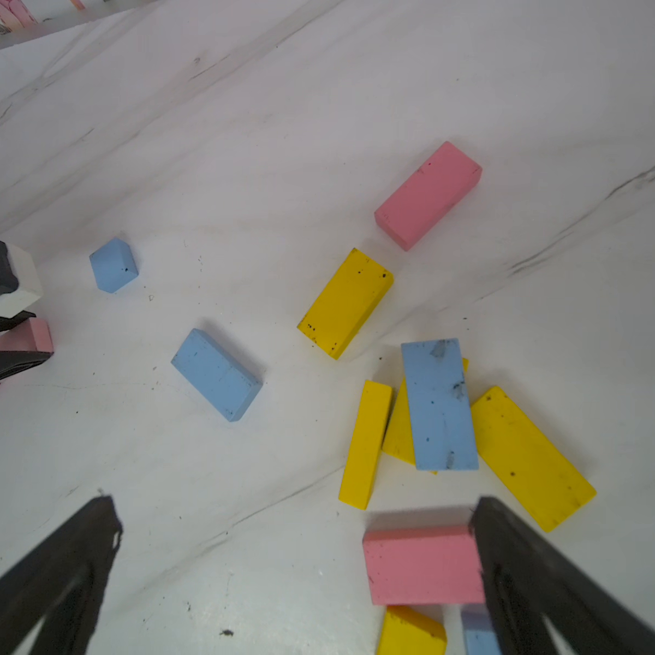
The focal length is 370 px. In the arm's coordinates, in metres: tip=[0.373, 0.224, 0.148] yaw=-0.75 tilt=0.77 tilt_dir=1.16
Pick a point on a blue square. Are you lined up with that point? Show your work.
Blue square: pixel (112, 260)
Spot straight below the gripper: (353, 469)
Error right in the picture: about -0.188 m
Error up in the picture: about 0.135 m
Picture right, in the arm's axes = (cos(yaw), sin(yaw)) = (cos(-0.75), sin(-0.75)) = (0.732, -0.682)
Picture up, in the arm's axes = (-sin(yaw), cos(yaw)) = (0.682, 0.732)
Move = error right * picture right + error up * picture up = -0.188 * (0.732, -0.682) + 0.135 * (0.682, 0.732) = (-0.046, 0.227) m
Goal = tip + move = (0.373, 0.224) + (-0.046, 0.227) = (0.327, 0.451) m
Length of the move = sqrt((-0.046)^2 + 0.227^2) = 0.232 m
Lined up (within 0.02 m)? 0.232 >= 0.02, so no
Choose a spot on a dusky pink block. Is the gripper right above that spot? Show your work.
Dusky pink block: pixel (417, 206)
Spot straight below the gripper: (353, 469)
Error right in the picture: about 0.043 m
Error up in the picture: about 0.143 m
Picture right, in the arm's axes = (cos(yaw), sin(yaw)) = (cos(-0.75), sin(-0.75)) = (0.732, -0.682)
Picture up, in the arm's axes = (-sin(yaw), cos(yaw)) = (0.682, 0.732)
Move = error right * picture right + error up * picture up = 0.043 * (0.732, -0.682) + 0.143 * (0.682, 0.732) = (0.129, 0.075) m
Goal = tip + move = (0.373, 0.224) + (0.129, 0.075) = (0.502, 0.299) m
Length of the move = sqrt(0.129^2 + 0.075^2) = 0.149 m
Lined up (within 0.02 m)? 0.149 >= 0.02, so no
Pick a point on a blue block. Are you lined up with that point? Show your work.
Blue block: pixel (210, 369)
Spot straight below the gripper: (353, 469)
Error right in the picture: about -0.096 m
Error up in the picture: about 0.053 m
Picture right, in the arm's axes = (cos(yaw), sin(yaw)) = (cos(-0.75), sin(-0.75)) = (0.732, -0.682)
Picture up, in the arm's axes = (-sin(yaw), cos(yaw)) = (0.682, 0.732)
Move = error right * picture right + error up * picture up = -0.096 * (0.732, -0.682) + 0.053 * (0.682, 0.732) = (-0.034, 0.104) m
Goal = tip + move = (0.373, 0.224) + (-0.034, 0.104) = (0.339, 0.328) m
Length of the move = sqrt((-0.034)^2 + 0.104^2) = 0.109 m
Lined up (within 0.02 m)? 0.109 >= 0.02, so no
